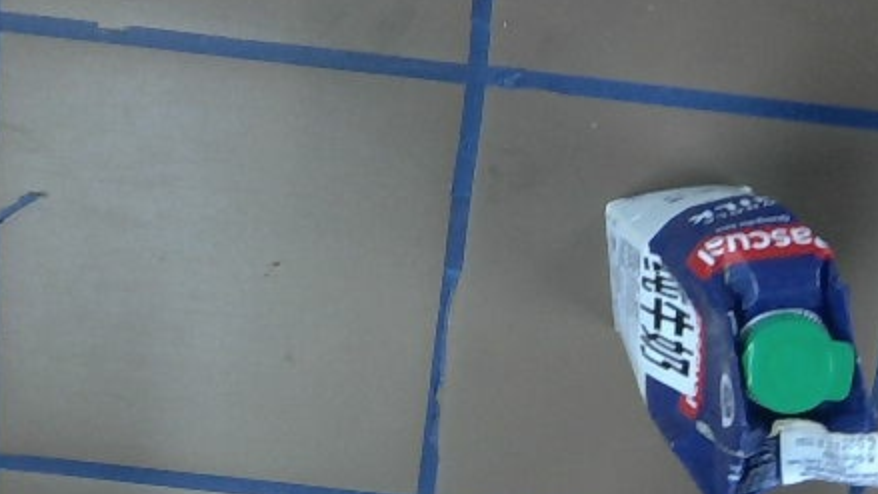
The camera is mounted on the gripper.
Q: Can you estimate how wide the green cap actually is in cm? Return JSON.
A: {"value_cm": 3.5}
